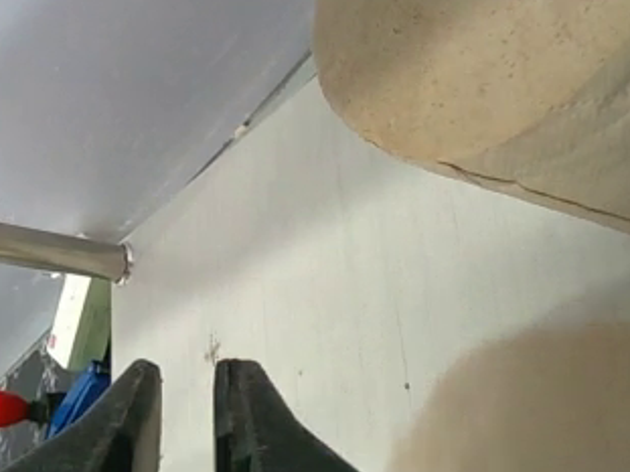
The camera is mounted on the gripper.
Question: What distance is point (302, 442) from the camera at? No need to be exact. Tell me briefly.
Answer: I'd estimate 10 cm.

Question: What distance is point (383, 440) from the camera at? No need to be exact. Tell me briefly.
Answer: I'd estimate 30 cm.

Question: What distance is point (446, 152) from the camera at? No need to be exact. Tell me briefly.
Answer: I'd estimate 16 cm.

Question: What distance is point (507, 221) from the camera at? No need to be exact. Tell me briefly.
Answer: I'd estimate 28 cm.

Question: What distance is point (231, 244) from the camera at? No need to be exact. Tell me briefly.
Answer: I'd estimate 42 cm.

Question: What distance is point (49, 167) from the camera at? No need to be exact. Tell me briefly.
Answer: I'd estimate 61 cm.

Question: how far apart point (231, 244) and point (383, 440)
No need to be exact. Tell me briefly.
Answer: About 15 cm.

Question: Find the depth of point (57, 154). No need to be exact. Tell me briefly.
Answer: I'd estimate 59 cm.

